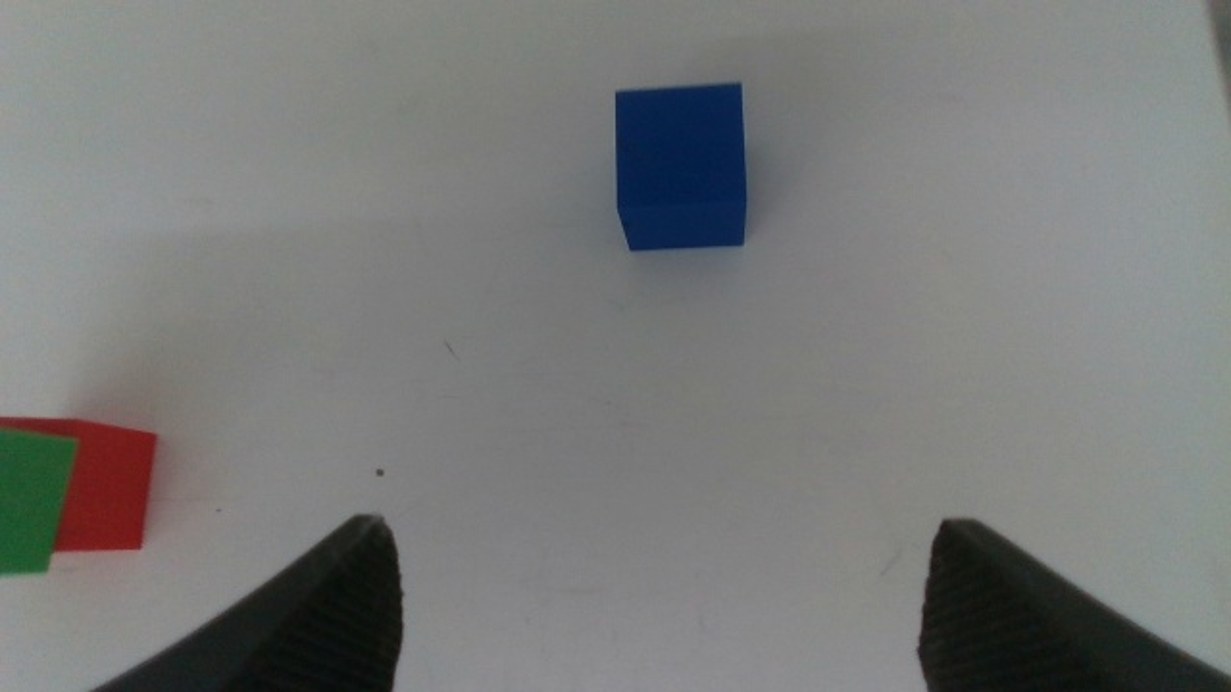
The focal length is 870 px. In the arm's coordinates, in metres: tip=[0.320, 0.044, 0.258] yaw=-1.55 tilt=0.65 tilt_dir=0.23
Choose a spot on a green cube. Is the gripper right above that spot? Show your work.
Green cube: at (35, 454)
Where the gripper would land: (724, 589)
Error right in the image: about -0.251 m
Error up in the image: about 0.045 m
Image right, in the arm's axes = (cos(yaw), sin(yaw)) = (cos(-1.55), sin(-1.55)) = (0.021, -1.000)
Image up, in the arm's axes = (-sin(yaw), cos(yaw)) = (1.000, 0.021)
Move = error right * image right + error up * image up = -0.251 * (0.021, -1.000) + 0.045 * (1.000, 0.021) = (0.040, 0.252) m
Goal = tip + move = (0.320, 0.044) + (0.040, 0.252) = (0.360, 0.296) m
Distance to move = sqrt(0.040^2 + 0.252^2) = 0.255 m
Lined up (within 0.02 m)? 0.255 >= 0.02, so no
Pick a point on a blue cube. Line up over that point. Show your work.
Blue cube: at (681, 195)
Where the gripper would land: (724, 589)
Error right in the image: about -0.010 m
Error up in the image: about 0.141 m
Image right, in the arm's axes = (cos(yaw), sin(yaw)) = (cos(-1.55), sin(-1.55)) = (0.021, -1.000)
Image up, in the arm's axes = (-sin(yaw), cos(yaw)) = (1.000, 0.021)
Move = error right * image right + error up * image up = -0.010 * (0.021, -1.000) + 0.141 * (1.000, 0.021) = (0.141, 0.013) m
Goal = tip + move = (0.320, 0.044) + (0.141, 0.013) = (0.461, 0.057) m
Distance to move = sqrt(0.141^2 + 0.013^2) = 0.142 m
Lined up already (within 0.02 m)? 0.142 >= 0.02, so no
